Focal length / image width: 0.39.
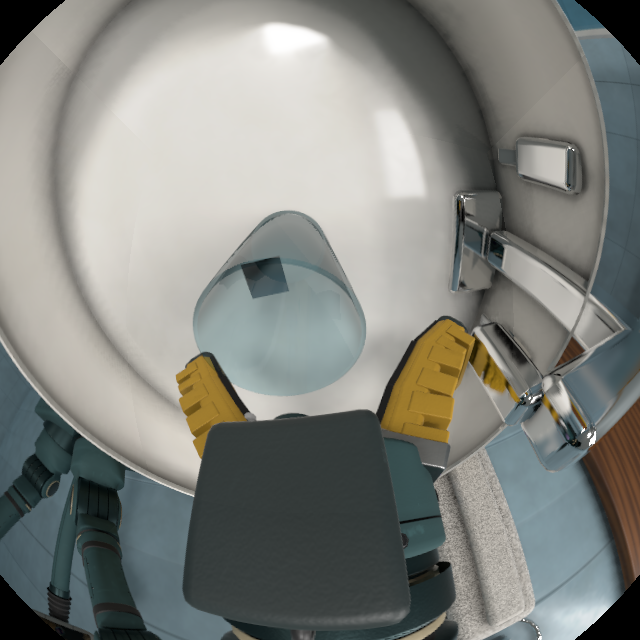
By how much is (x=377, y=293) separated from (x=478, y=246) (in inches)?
4.42

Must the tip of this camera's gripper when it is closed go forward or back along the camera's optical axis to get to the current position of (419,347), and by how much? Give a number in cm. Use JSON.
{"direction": "back", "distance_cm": 3.0}

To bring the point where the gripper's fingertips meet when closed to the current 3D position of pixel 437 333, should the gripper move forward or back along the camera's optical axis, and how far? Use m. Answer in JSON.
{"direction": "back", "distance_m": 0.027}

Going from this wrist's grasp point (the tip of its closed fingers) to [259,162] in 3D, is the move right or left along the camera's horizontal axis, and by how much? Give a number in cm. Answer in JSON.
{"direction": "left", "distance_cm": 4.6}

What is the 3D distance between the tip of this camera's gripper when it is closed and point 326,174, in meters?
0.133

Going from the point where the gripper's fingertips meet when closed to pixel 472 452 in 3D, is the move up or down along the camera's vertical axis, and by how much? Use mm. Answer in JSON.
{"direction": "down", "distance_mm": 128}

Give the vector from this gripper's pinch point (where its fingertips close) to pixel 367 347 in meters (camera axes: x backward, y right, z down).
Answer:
(-0.139, 0.052, 0.012)

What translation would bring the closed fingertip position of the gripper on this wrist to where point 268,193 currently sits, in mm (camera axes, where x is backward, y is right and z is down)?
(-40, -40, -116)

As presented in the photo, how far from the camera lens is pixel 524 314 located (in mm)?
175

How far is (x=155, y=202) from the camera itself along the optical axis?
0.520ft

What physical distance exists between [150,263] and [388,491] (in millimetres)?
246

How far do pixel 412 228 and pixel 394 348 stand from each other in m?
0.138

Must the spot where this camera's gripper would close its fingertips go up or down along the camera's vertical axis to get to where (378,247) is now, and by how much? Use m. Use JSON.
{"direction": "up", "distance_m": 0.081}

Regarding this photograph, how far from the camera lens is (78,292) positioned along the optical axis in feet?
0.618

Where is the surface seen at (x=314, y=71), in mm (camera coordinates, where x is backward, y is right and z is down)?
(-113, -4, -179)

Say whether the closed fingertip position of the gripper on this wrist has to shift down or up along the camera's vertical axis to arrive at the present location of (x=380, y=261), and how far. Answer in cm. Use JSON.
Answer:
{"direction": "up", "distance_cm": 7.1}

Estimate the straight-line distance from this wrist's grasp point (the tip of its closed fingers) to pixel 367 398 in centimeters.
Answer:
22.6

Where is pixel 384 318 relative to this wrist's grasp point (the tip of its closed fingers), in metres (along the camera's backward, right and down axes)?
(-0.118, 0.065, -0.020)

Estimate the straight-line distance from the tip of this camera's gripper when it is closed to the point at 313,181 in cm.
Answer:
12.9

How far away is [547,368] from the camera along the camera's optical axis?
0.476 ft
